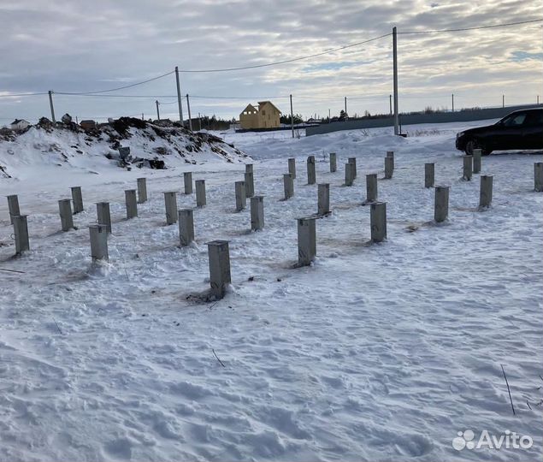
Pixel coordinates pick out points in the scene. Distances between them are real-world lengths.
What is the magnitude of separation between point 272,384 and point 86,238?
613cm

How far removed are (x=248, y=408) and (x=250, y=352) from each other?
821mm

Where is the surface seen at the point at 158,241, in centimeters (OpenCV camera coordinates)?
(-173, 16, 800)

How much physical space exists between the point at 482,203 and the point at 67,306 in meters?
6.93

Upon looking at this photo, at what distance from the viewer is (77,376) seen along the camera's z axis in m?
3.67

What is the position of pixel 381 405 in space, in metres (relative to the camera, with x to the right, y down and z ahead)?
(0.66, 1.04, 3.11)

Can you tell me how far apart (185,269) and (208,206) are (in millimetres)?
4982

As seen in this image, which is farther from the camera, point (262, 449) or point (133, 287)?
point (133, 287)

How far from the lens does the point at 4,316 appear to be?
4980mm

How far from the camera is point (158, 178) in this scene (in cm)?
1800

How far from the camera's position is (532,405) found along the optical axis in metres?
3.05

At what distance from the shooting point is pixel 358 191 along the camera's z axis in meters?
11.8

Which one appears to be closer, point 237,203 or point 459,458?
point 459,458

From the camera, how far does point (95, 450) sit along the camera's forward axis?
2.82 m

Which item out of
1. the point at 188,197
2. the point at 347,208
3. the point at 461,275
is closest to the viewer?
the point at 461,275

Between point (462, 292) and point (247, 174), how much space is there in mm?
8016

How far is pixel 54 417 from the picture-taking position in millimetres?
3141

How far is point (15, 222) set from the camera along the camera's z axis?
739 centimetres

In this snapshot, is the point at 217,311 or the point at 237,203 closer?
the point at 217,311

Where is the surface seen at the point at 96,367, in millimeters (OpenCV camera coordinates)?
(-1273, 991, 3789)

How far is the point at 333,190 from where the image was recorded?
40.2ft

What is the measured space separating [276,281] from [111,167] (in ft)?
53.3

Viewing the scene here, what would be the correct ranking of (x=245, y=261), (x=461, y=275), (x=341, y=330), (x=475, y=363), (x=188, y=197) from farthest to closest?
(x=188, y=197)
(x=245, y=261)
(x=461, y=275)
(x=341, y=330)
(x=475, y=363)
